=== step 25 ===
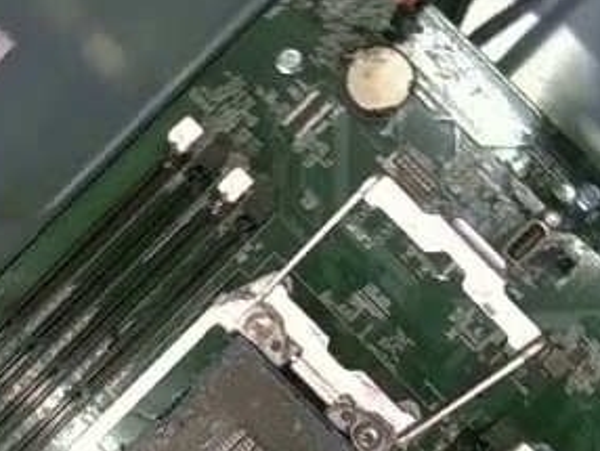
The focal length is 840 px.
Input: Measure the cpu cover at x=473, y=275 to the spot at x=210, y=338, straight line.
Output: About 8.3 cm.
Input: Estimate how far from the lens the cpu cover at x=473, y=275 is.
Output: About 25.9 cm.
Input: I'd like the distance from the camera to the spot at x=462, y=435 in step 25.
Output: About 25.2 cm.
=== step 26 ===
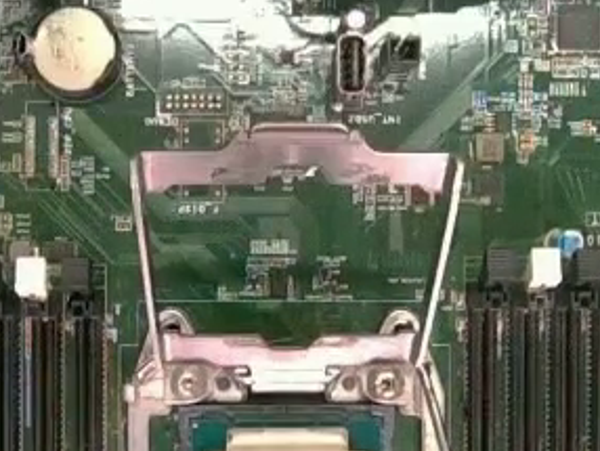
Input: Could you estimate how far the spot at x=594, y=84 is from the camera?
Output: About 21.1 cm.
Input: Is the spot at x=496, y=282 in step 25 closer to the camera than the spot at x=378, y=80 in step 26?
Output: No.
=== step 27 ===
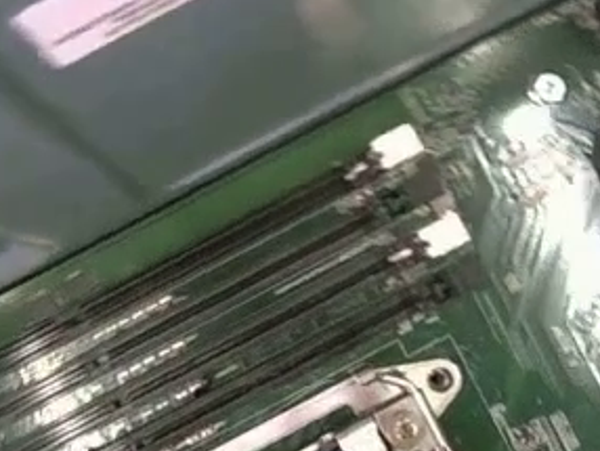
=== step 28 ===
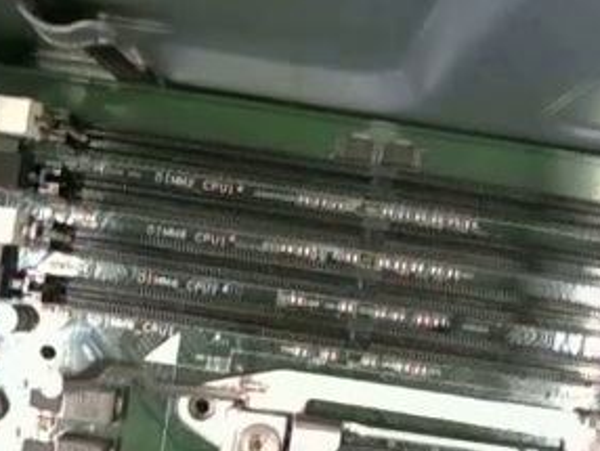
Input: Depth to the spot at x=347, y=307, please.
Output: About 16.7 cm.
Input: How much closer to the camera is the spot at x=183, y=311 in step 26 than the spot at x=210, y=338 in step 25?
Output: 5.3 cm.
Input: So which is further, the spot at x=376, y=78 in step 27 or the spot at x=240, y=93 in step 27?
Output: The spot at x=376, y=78 in step 27.
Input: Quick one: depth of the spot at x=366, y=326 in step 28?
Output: About 16.7 cm.
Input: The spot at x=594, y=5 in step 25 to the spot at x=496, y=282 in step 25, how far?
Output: About 9.9 cm.
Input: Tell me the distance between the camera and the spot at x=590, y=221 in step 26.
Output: About 20.8 cm.
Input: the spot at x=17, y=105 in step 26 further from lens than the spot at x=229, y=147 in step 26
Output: Yes.
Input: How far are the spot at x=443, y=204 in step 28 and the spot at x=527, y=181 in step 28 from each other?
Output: About 1.8 cm.
